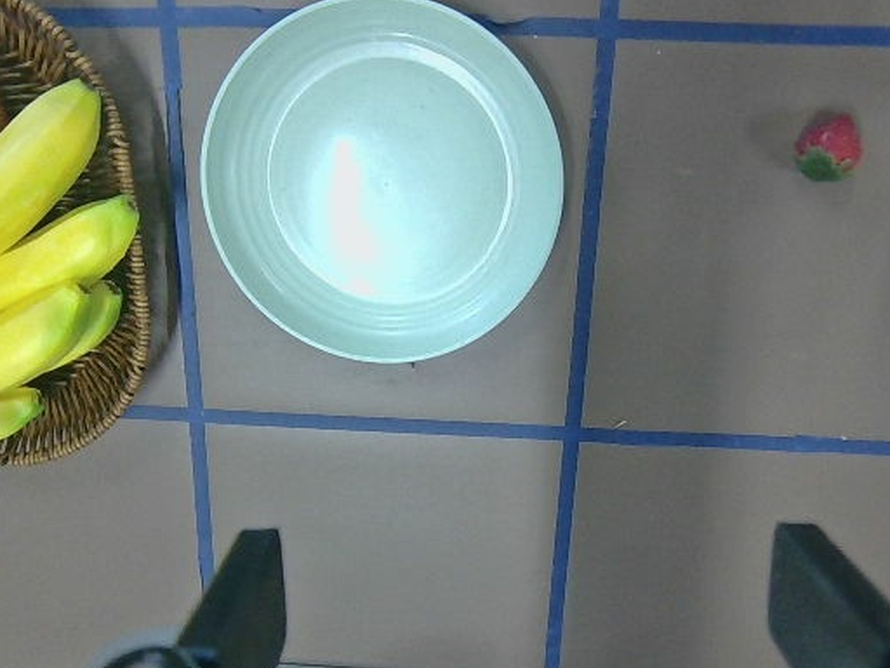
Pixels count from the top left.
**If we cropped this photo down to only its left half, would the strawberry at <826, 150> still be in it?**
No

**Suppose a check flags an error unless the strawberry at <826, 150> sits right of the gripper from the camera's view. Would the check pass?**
Yes

